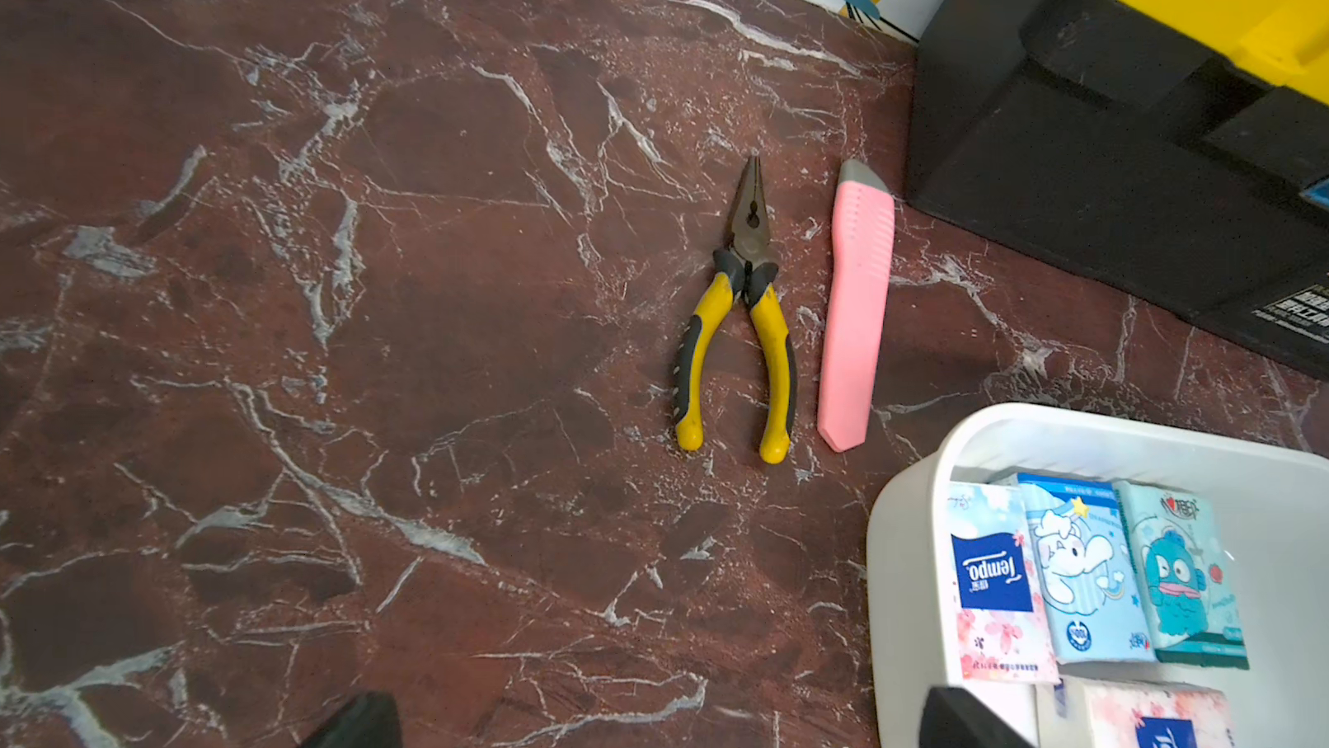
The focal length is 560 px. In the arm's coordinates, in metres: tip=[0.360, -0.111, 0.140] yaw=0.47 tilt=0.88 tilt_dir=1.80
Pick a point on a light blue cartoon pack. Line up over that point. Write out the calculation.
Light blue cartoon pack: pixel (1075, 519)
Where the gripper would land: (566, 671)
Offset right in the picture ≈ 0.218 m
Offset up in the picture ≈ 0.056 m
Picture right, in the arm's axes = (cos(yaw), sin(yaw)) = (cos(0.47), sin(0.47)) = (0.892, 0.453)
Picture up, in the arm's axes = (-sin(yaw), cos(yaw)) = (-0.453, 0.892)
Move = offset right * picture right + offset up * picture up = 0.218 * (0.892, 0.453) + 0.056 * (-0.453, 0.892) = (0.169, 0.149) m
Goal = tip + move = (0.360, -0.111) + (0.169, 0.149) = (0.529, 0.038) m
Length of the move = sqrt(0.169^2 + 0.149^2) = 0.225 m
Already lined up (within 0.02 m)? 0.225 >= 0.02, so no
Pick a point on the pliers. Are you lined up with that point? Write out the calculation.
Pliers: pixel (745, 265)
Where the gripper would land: (566, 671)
Offset right in the picture ≈ 0.077 m
Offset up in the picture ≈ 0.172 m
Picture right, in the arm's axes = (cos(yaw), sin(yaw)) = (cos(0.47), sin(0.47)) = (0.892, 0.453)
Picture up, in the arm's axes = (-sin(yaw), cos(yaw)) = (-0.453, 0.892)
Move = offset right * picture right + offset up * picture up = 0.077 * (0.892, 0.453) + 0.172 * (-0.453, 0.892) = (-0.009, 0.188) m
Goal = tip + move = (0.360, -0.111) + (-0.009, 0.188) = (0.351, 0.077) m
Length of the move = sqrt((-0.009)^2 + 0.188^2) = 0.188 m
Lined up (within 0.02 m)? 0.188 >= 0.02, so no
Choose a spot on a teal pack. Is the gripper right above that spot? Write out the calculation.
Teal pack: pixel (1174, 539)
Where the gripper would land: (566, 671)
Offset right in the picture ≈ 0.270 m
Offset up in the picture ≈ 0.049 m
Picture right, in the arm's axes = (cos(yaw), sin(yaw)) = (cos(0.47), sin(0.47)) = (0.892, 0.453)
Picture up, in the arm's axes = (-sin(yaw), cos(yaw)) = (-0.453, 0.892)
Move = offset right * picture right + offset up * picture up = 0.270 * (0.892, 0.453) + 0.049 * (-0.453, 0.892) = (0.219, 0.166) m
Goal = tip + move = (0.360, -0.111) + (0.219, 0.166) = (0.579, 0.055) m
Length of the move = sqrt(0.219^2 + 0.166^2) = 0.275 m
Lined up (within 0.02 m)? 0.275 >= 0.02, so no
